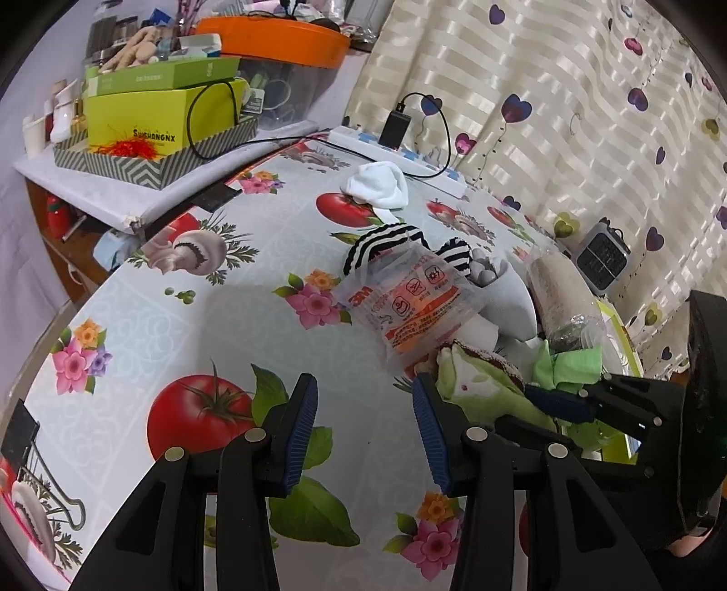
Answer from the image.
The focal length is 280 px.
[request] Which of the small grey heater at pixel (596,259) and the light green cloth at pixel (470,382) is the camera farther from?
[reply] the small grey heater
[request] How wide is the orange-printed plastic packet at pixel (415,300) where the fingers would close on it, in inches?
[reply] 2.9 in
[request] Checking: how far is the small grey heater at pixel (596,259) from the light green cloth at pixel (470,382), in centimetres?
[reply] 51.9 cm
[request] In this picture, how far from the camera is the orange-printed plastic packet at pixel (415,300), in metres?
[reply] 0.180 m
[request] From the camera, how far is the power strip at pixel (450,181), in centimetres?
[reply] 42.6 cm
